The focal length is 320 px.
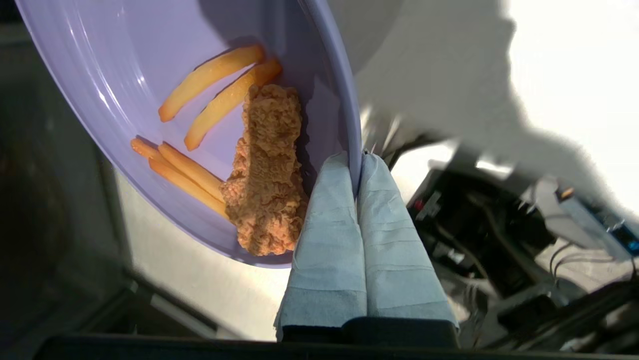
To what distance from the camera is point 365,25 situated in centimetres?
19.3

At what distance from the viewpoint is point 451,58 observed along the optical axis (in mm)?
191

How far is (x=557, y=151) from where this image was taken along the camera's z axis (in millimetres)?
199

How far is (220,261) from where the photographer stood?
1.247ft

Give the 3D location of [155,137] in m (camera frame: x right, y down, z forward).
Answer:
(-0.108, -0.028, 0.208)

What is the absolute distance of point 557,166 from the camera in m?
0.203

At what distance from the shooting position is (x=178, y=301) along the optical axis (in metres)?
0.463

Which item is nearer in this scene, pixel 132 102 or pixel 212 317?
pixel 132 102

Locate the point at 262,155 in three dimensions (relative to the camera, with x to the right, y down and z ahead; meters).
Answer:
(-0.030, -0.013, 0.161)

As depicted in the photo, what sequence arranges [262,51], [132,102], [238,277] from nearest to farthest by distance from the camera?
[262,51], [132,102], [238,277]

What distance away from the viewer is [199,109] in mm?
191

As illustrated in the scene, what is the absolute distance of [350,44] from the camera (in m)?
0.201

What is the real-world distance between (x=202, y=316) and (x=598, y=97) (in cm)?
49.7

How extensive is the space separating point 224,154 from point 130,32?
84 millimetres

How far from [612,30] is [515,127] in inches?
2.47

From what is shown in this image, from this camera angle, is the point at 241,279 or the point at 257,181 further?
the point at 241,279

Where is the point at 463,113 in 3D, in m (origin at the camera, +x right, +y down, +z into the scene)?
(0.091, -0.043, 0.204)

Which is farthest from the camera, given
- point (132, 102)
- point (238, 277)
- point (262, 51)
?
point (238, 277)

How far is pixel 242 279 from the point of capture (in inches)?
14.93

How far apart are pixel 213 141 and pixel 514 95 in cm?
18.3

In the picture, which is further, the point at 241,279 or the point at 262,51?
the point at 241,279

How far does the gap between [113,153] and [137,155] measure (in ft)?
0.045
